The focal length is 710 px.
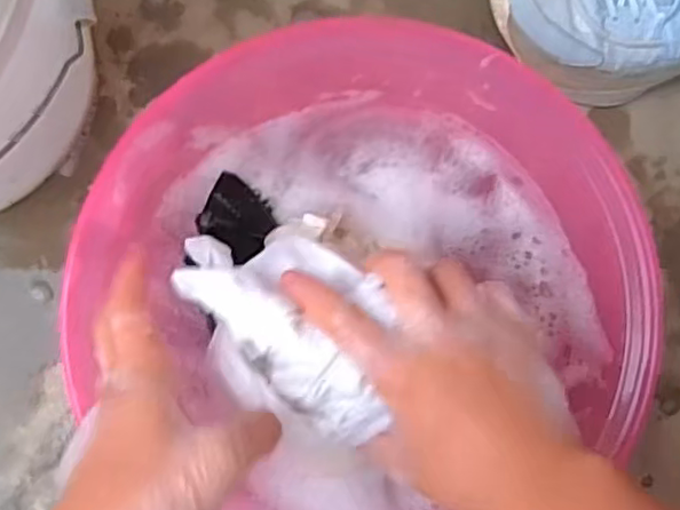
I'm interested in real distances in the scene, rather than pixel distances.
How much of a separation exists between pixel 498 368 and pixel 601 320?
0.151 metres

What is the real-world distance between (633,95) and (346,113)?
23.9 centimetres

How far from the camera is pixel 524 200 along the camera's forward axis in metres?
0.503

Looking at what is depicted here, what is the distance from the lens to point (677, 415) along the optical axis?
0.554 metres

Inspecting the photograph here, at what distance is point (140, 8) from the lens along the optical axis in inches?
19.85

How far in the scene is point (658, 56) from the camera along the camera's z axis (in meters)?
0.515

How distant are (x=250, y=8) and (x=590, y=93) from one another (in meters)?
0.263

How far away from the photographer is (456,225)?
1.652 ft

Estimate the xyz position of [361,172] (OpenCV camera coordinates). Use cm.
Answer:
(1.6, -5.6, 48.8)

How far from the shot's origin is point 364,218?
18.81 inches

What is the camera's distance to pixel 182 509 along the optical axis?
0.276 m

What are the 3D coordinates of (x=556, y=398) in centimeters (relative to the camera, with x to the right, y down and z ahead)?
(10.7, 7.1, 34.3)

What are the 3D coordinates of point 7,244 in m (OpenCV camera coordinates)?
(-0.219, -0.006, 0.485)

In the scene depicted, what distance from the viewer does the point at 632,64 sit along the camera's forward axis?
1.698 ft

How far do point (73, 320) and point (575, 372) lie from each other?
317mm

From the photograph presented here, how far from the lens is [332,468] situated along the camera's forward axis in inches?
17.80

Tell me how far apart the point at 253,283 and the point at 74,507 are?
12.7 centimetres
